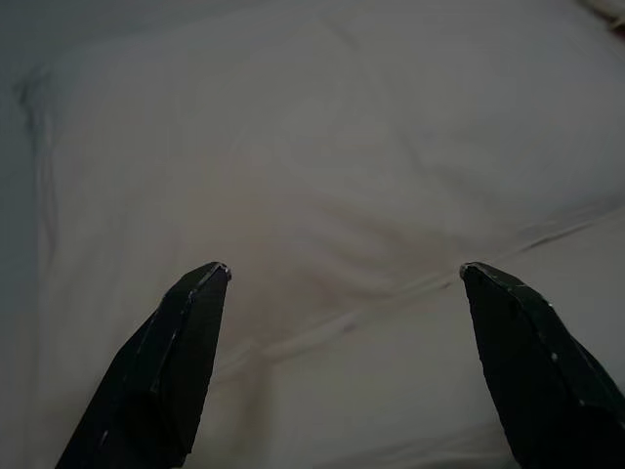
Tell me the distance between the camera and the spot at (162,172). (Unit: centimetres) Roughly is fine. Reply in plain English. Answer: Looks like 28 cm.
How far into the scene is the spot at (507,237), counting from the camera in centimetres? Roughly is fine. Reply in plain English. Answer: Maybe 32 cm.
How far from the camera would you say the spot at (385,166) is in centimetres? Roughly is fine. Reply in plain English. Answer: It's roughly 30 cm from the lens.
